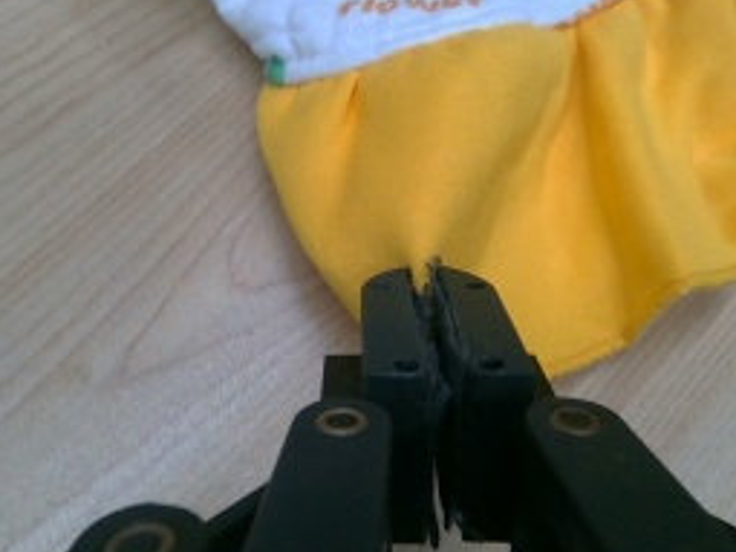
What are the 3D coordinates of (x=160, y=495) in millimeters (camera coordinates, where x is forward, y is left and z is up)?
(115, 39, -41)

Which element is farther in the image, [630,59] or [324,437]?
[630,59]

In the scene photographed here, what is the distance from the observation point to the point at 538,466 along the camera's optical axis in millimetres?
67

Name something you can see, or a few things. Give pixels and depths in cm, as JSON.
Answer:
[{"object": "gathered orange-yellow skirt ruffle", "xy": [598, 143], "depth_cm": 13.1}]

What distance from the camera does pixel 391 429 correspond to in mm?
70

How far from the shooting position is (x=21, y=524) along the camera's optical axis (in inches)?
4.35

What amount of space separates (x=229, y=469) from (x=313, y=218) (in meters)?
0.050

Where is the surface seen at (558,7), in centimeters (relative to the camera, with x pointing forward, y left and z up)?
(15.0, -4.5, 6.4)

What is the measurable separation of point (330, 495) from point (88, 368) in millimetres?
81

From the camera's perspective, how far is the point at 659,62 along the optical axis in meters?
0.154

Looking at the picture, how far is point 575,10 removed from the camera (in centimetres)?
15.0

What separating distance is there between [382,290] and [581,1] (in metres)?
0.100

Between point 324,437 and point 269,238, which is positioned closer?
point 324,437

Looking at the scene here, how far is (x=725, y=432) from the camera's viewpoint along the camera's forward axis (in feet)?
0.449

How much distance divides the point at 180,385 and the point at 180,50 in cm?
8.1

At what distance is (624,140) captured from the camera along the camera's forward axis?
0.410 ft

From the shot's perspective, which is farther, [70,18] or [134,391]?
[70,18]

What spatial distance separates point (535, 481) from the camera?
0.069 meters
